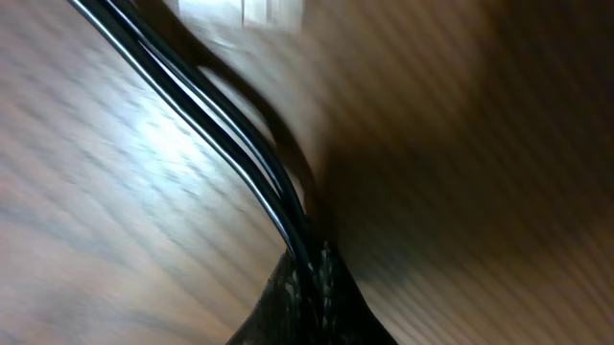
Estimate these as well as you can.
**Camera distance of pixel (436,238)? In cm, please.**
Roughly 8.9 cm

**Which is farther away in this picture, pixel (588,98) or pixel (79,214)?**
Pixel (79,214)

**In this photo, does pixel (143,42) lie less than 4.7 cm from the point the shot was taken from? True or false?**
False

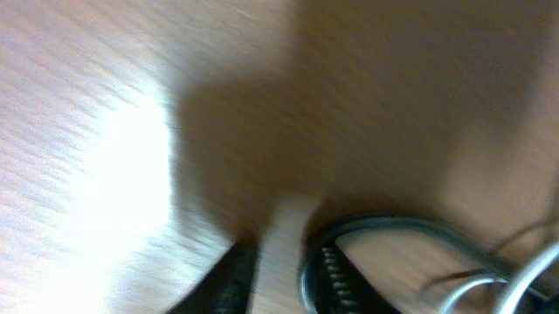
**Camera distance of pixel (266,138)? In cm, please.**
Roughly 8.1 cm

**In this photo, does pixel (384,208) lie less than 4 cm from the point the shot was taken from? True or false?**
False

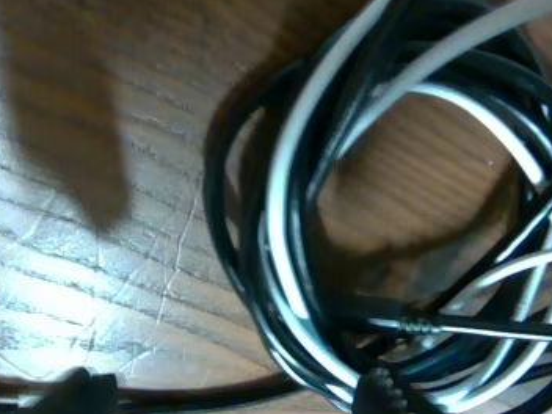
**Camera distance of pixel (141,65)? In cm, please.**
Roughly 9.4 cm

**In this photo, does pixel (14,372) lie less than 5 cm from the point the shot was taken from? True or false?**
False

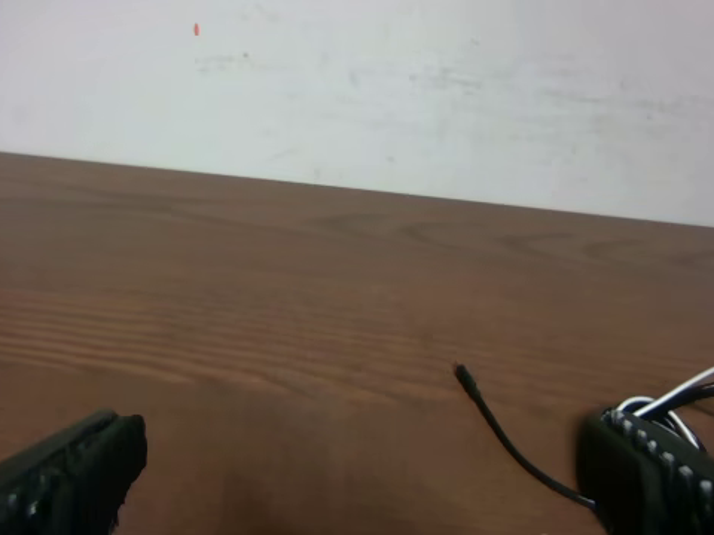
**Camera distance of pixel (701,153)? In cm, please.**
Roughly 55.1 cm

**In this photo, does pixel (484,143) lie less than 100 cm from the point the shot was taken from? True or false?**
True

